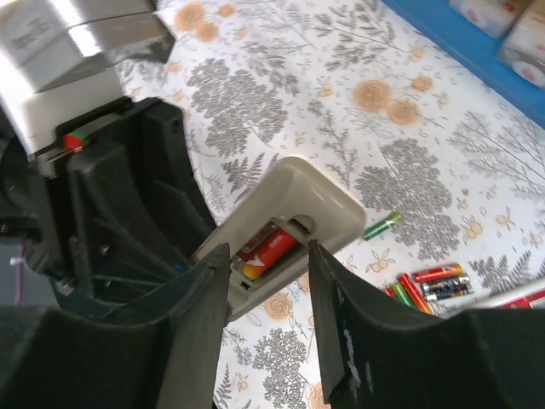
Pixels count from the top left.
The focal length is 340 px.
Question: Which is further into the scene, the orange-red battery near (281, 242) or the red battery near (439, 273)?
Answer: I'd go with the red battery.

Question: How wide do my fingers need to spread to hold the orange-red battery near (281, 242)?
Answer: Probably around 1.0cm.

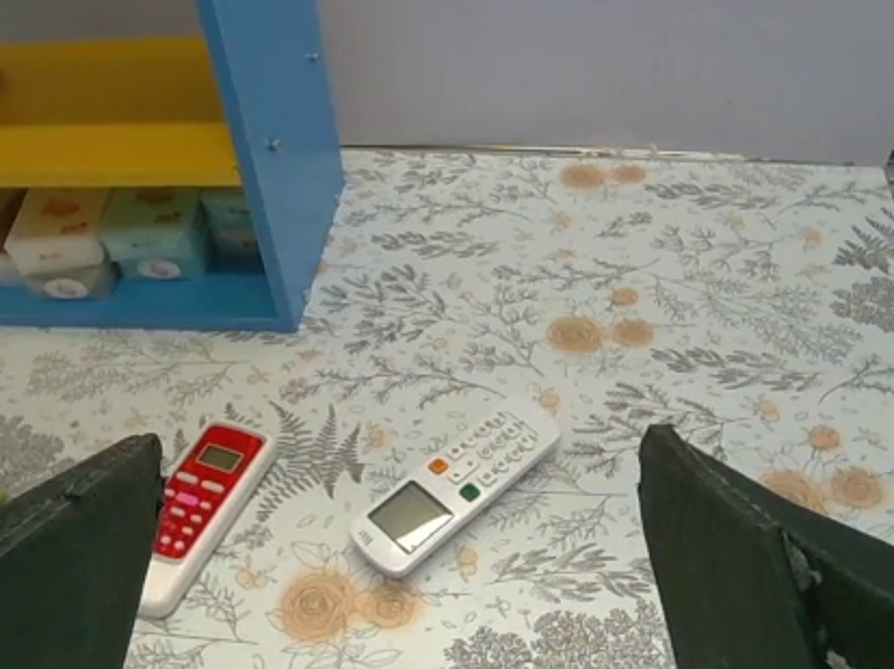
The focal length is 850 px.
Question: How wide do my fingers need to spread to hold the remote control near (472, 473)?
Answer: Probably around 4.7cm.

